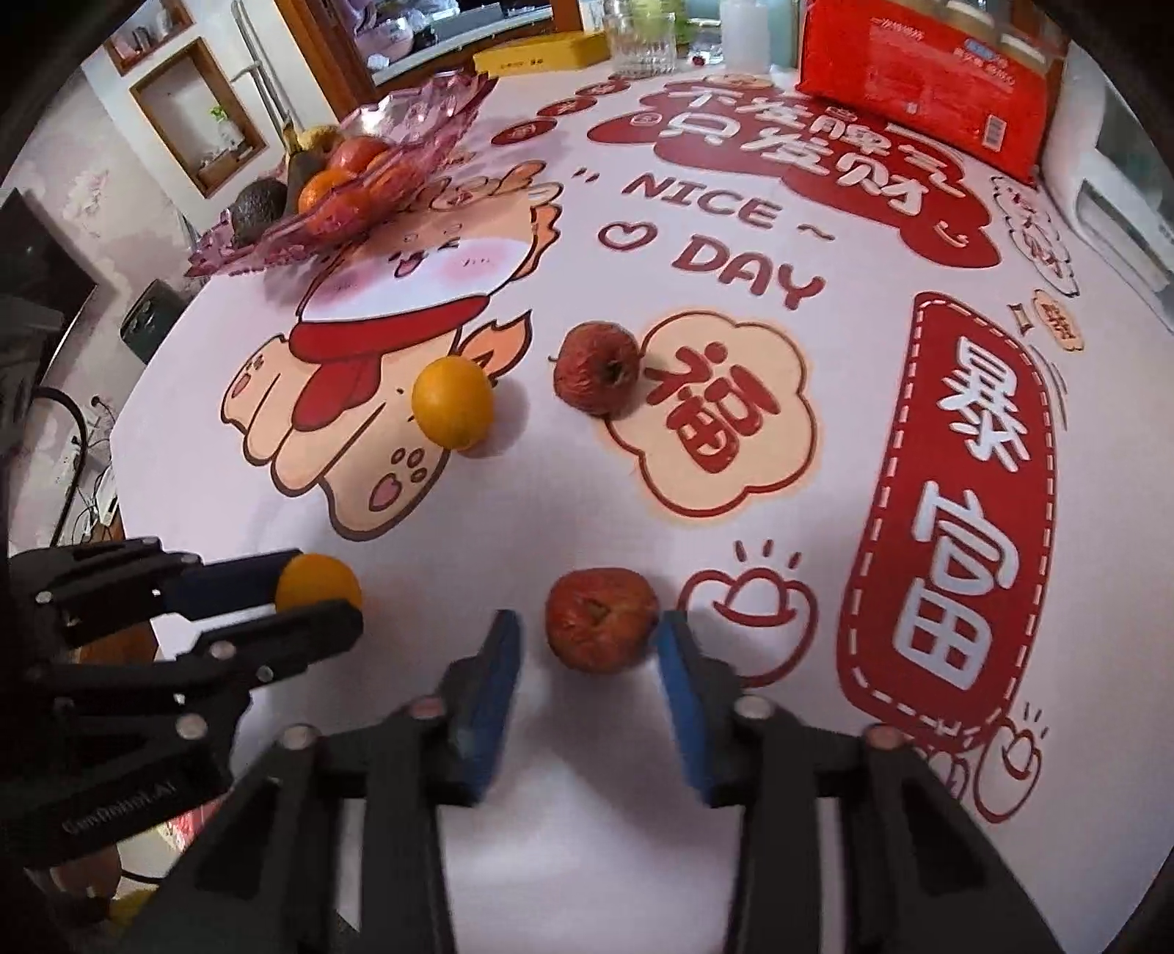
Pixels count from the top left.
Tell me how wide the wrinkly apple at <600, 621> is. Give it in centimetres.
Approximately 3.0 centimetres
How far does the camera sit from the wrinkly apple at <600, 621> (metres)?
Approximately 0.112 metres
